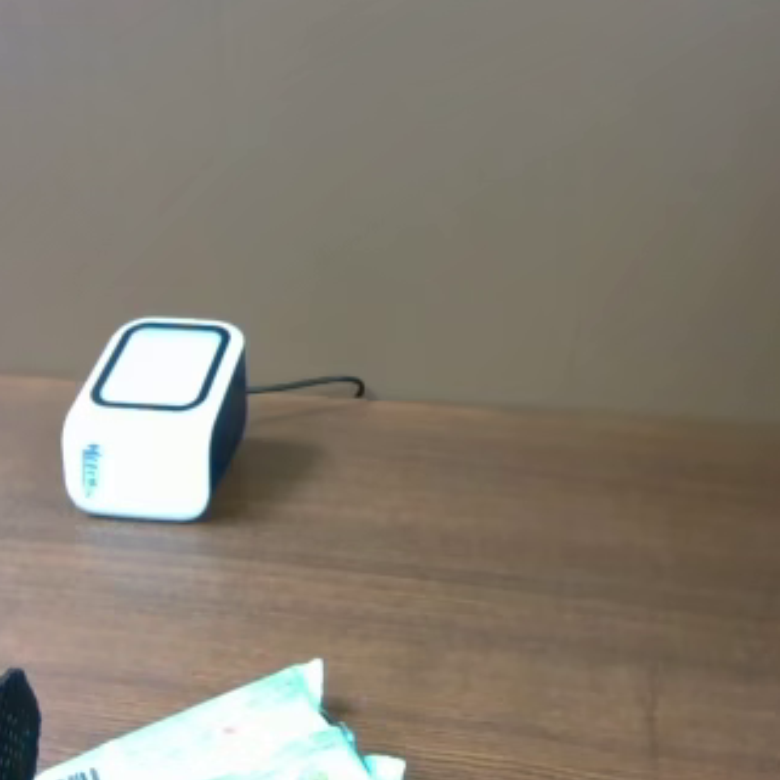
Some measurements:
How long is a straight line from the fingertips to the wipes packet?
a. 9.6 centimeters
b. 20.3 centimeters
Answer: b
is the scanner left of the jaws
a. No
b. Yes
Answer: b
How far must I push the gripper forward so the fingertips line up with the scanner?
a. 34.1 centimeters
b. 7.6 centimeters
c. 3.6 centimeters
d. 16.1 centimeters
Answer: a
